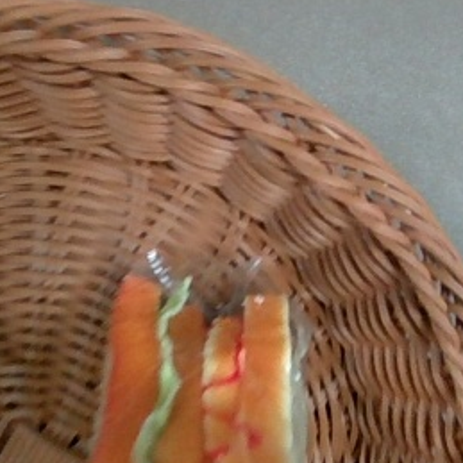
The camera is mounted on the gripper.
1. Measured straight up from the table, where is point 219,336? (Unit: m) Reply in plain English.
It's 0.05 meters up.
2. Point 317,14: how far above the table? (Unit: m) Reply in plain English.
It's 0.00 meters up.
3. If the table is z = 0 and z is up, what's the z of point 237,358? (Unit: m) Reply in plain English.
Its height is 0.06 meters.
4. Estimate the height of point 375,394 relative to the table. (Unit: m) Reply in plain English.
It's 0.02 meters up.
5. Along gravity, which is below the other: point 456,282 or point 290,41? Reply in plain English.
It's point 290,41.
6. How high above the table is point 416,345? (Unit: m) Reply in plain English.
Its height is 0.04 meters.
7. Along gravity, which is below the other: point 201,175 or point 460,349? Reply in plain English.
It's point 201,175.
